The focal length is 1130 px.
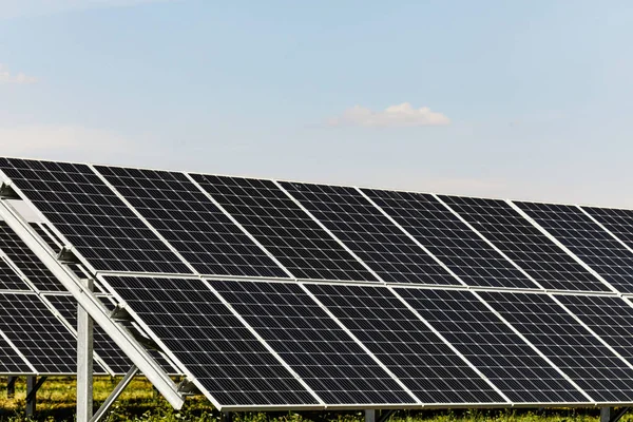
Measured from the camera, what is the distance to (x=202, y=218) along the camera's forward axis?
23125 mm

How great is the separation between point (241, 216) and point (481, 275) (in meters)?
5.58

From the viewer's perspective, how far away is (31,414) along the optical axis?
33.1 m

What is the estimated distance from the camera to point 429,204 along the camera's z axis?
2817 centimetres

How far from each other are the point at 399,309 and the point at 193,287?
14.3 ft

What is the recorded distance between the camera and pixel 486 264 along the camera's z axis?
25.9m

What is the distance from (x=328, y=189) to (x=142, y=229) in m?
6.32

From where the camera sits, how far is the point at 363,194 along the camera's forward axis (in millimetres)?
27391

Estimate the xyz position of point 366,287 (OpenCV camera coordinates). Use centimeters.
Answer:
(101, 154, 2286)

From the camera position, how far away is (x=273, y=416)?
3253 cm

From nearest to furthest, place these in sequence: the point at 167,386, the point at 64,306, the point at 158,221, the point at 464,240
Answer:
the point at 167,386, the point at 158,221, the point at 464,240, the point at 64,306

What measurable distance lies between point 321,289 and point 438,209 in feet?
22.3

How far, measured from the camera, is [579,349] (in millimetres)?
23453

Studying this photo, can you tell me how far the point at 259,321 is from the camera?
66.5 ft

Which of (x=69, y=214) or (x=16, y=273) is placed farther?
(x=16, y=273)

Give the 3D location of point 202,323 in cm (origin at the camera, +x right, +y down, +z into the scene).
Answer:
(-196, 192, 1942)

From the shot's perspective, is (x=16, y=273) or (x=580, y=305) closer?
(x=580, y=305)

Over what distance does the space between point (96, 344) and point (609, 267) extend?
14980 millimetres

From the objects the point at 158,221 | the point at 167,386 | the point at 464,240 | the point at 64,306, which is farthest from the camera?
the point at 64,306

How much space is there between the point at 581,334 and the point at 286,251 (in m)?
6.58

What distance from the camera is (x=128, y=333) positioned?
19.0 m

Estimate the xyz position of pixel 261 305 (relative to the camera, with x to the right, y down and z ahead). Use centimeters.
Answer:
(-101, 173, 2078)

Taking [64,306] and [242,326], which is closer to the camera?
[242,326]
